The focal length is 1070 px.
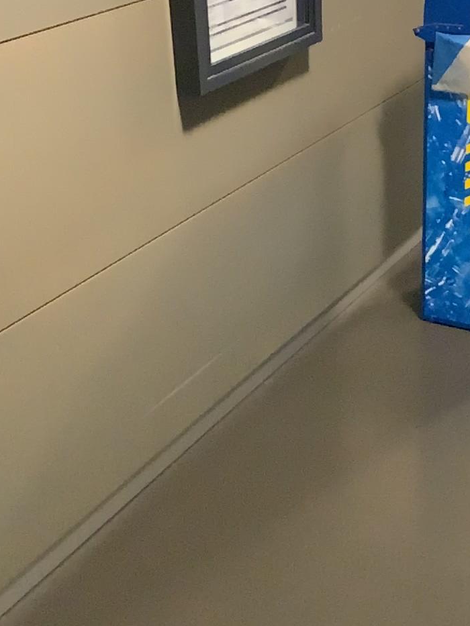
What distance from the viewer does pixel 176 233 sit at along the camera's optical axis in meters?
2.37

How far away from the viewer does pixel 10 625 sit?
6.94 feet

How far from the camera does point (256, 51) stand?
2.43 meters

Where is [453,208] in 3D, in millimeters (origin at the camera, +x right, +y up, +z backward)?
(591, 282, -2870)

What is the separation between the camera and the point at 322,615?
2.09m

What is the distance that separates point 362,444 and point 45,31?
4.11 feet

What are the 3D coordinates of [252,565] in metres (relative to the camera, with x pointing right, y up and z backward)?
(0.04, -0.50, -2.23)

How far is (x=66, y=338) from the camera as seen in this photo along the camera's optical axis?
83.3 inches

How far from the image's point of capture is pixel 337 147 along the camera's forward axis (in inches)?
115

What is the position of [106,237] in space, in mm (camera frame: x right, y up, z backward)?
(-261, 151, -2168)

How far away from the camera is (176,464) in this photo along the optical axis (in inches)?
100

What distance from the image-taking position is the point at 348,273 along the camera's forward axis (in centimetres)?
314

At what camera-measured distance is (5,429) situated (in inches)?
80.1

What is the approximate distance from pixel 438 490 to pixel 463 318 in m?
0.72
